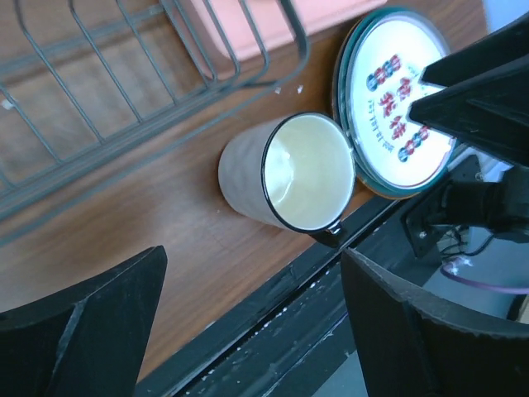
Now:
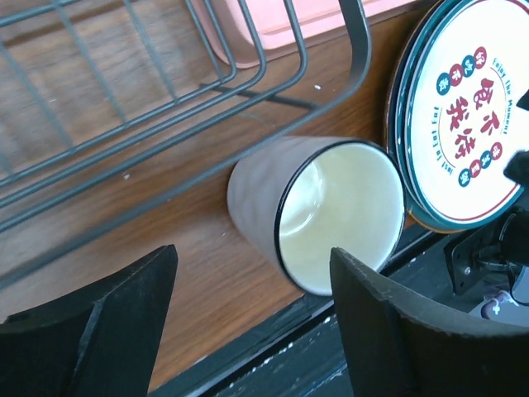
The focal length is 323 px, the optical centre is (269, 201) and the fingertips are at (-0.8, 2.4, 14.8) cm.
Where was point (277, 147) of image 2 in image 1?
[252, 131]
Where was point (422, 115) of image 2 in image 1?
[360, 107]
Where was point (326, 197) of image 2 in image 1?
[296, 171]
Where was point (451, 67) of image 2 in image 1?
[375, 70]
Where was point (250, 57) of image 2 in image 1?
[226, 68]
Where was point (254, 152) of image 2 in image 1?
[237, 137]
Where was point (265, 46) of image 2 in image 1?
[238, 57]
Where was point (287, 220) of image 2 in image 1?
[271, 194]
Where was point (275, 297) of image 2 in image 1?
[267, 264]
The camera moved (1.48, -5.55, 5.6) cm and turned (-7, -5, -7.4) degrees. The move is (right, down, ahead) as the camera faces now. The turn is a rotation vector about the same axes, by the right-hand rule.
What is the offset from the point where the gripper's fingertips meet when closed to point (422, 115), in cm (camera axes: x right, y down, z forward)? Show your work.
Same point in image 1: (360, 107)
Lens distortion: small
Corrected for the turn = (360, 107) rotated by (7, 5, 7.4) degrees = (411, 74)
Disparity in y = 74 − 115 = -41 px
Pixels from centre = 74 − 201 = -127 px
Depth = (focal length × move down − pixels from centre × move ahead) ÷ disparity = (323 × (-5.55) − (-127) × 5.6) ÷ (-41) = (-1792.65 − (-711.2)) ÷ (-41) = -1081.45 ÷ (-41) = 26.4 cm
Right of the camera = (x − centre x) × depth ÷ focal length = (422 − 269) × 26.4 ÷ 323 = 12.5 cm
Down from the camera = (y − centre y) × depth ÷ focal length = (115 − 201) × 26.4 ÷ 323 = -7.0 cm
Offset = (right, down, depth) − fingertips = (12.5, -7.0, 26.4) − (-0.8, 2.4, 14.8) = (13.3, -9.4, 11.6) cm
Would closing now pinch that exact spot? no
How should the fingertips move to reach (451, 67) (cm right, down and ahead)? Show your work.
Same point in image 1: (375, 70)
Lens distortion: small
Corrected for the turn = (375, 70) rotated by (7, 5, 7.4) degrees = (435, 34)
Disparity in y = 34 − 67 = -33 px
Pixels from centre = 34 − 201 = -167 px
Depth = (focal length × move down − pixels from centre × move ahead) ÷ disparity = (323 × (-5.55) − (-167) × 5.6) ÷ (-33) = (-1792.65 − (-935.2)) ÷ (-33) = -857.45 ÷ (-33) = 26.0 cm
Right of the camera ≈ 14.9 cm
Down from the camera ≈ -10.9 cm
Offset = (right, down, depth) − fingertips = (14.9, -10.9, 26.0) − (-0.8, 2.4, 14.8) = (15.7, -13.3, 11.2) cm
Would closing now pinch that exact spot? no
